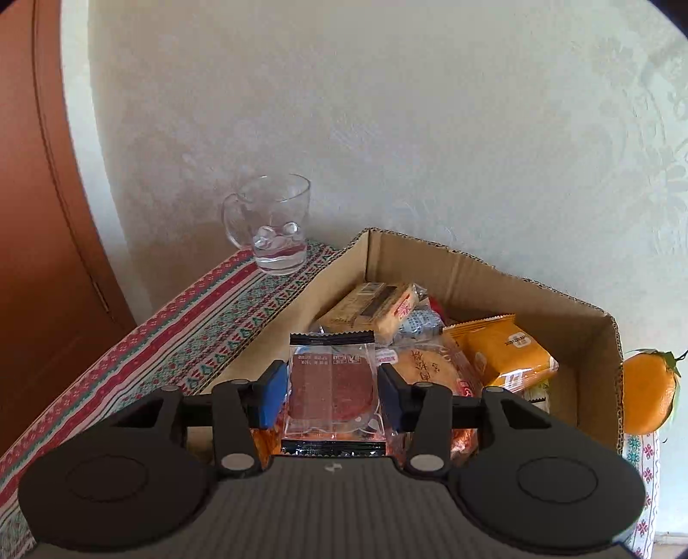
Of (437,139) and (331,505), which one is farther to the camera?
(437,139)

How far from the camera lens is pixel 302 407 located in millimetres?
134

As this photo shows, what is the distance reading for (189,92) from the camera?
354mm

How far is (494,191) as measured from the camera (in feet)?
0.843

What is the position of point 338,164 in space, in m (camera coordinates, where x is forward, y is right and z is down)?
(0.323, 0.005, -0.140)

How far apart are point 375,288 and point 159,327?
0.724 feet

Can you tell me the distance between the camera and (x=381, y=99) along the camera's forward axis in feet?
0.849

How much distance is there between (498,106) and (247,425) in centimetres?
28.6

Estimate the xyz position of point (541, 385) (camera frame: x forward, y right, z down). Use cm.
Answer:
(21.0, 16.6, 7.3)

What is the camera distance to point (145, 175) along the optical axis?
513 mm

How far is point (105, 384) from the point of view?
0.237 m

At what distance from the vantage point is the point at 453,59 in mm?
204

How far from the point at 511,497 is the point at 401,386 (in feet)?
0.207

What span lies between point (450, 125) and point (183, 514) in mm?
305

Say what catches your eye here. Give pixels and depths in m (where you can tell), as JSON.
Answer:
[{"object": "brown door", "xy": [34, 215]}, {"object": "open cardboard box", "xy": [474, 274], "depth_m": 0.260}, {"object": "orange", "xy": [647, 391]}, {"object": "clear snack packet", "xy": [330, 357]}]

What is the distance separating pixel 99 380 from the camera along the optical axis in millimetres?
238

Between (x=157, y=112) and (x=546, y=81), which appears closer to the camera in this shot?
(x=546, y=81)

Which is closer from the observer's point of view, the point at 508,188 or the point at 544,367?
the point at 544,367
